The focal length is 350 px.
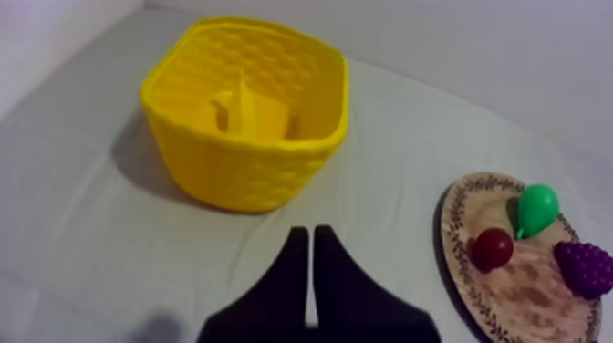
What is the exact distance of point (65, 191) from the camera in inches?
12.75

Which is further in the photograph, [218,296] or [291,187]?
[291,187]

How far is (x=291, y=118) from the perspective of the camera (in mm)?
486

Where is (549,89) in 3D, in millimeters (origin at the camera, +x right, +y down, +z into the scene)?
(555, -192, 647)

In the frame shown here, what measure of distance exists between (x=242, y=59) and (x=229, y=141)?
0.746 ft

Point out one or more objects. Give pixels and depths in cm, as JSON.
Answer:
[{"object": "pear", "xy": [535, 208], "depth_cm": 43.5}, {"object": "board", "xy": [524, 292], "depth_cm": 37.9}, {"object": "banana", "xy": [244, 109], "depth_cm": 46.8}, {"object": "yellow basket", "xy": [246, 163], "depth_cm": 29.2}]

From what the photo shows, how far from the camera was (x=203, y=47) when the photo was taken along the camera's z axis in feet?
1.34

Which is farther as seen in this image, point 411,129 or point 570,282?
point 411,129

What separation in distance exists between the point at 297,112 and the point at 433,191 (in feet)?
0.73

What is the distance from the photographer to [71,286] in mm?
256

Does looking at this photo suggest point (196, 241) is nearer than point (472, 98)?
Yes

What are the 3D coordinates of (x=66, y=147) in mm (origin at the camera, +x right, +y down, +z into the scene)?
(-297, -33, 363)

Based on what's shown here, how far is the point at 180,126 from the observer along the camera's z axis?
0.27 m

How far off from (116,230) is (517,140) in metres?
0.76

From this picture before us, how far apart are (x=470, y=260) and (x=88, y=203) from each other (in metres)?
0.44

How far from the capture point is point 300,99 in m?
0.48

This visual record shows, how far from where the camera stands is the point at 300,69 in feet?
1.51

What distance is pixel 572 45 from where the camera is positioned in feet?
1.85
